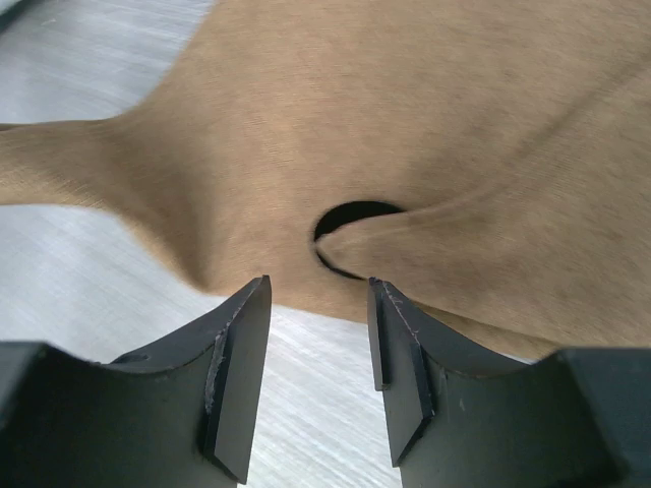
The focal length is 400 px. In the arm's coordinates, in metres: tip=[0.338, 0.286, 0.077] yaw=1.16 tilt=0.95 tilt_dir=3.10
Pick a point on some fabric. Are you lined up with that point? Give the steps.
Fabric: pixel (493, 117)
Going straight down, the gripper lands at: (359, 281)
Offset right in the image ≈ 0.056 m
Offset up in the image ≈ 0.072 m
Image right, in the arm's axes = (cos(yaw), sin(yaw)) = (cos(1.16), sin(1.16)) = (0.399, 0.917)
Image up, in the arm's axes = (-sin(yaw), cos(yaw)) = (-0.917, 0.399)
Move = offset right * image right + offset up * image up = 0.056 * (0.399, 0.917) + 0.072 * (-0.917, 0.399) = (-0.044, 0.080) m
Goal = tip + move = (0.338, 0.286) + (-0.044, 0.080) = (0.294, 0.366) m
Length of the move = sqrt((-0.044)^2 + 0.080^2) = 0.091 m
Lined up (within 0.02 m)? 0.091 >= 0.02, so no
